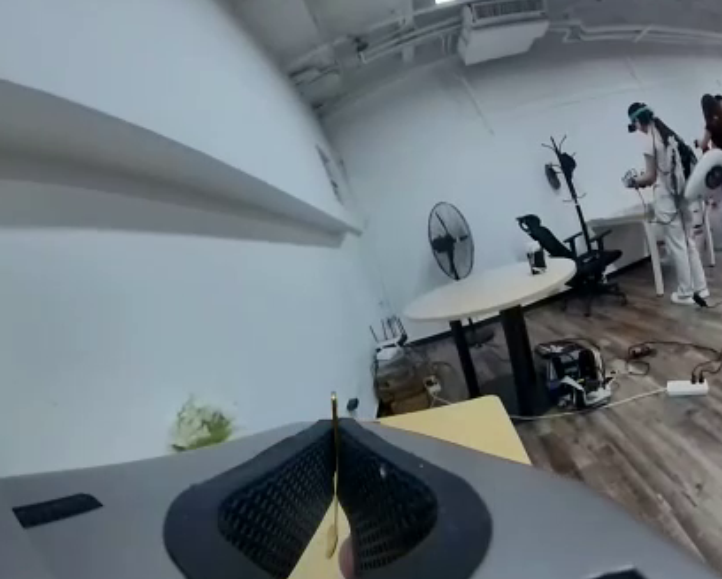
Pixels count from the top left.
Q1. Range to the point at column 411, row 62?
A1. 258.3 cm

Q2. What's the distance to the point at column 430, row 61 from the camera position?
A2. 255.6 cm

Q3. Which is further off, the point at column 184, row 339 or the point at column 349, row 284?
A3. the point at column 349, row 284

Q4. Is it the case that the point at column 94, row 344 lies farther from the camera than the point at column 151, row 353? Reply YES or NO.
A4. NO

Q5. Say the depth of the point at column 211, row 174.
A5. 66.0 cm

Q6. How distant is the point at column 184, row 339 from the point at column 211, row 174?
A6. 47.0 cm

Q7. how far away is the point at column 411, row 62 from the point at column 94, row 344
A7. 372.0 cm

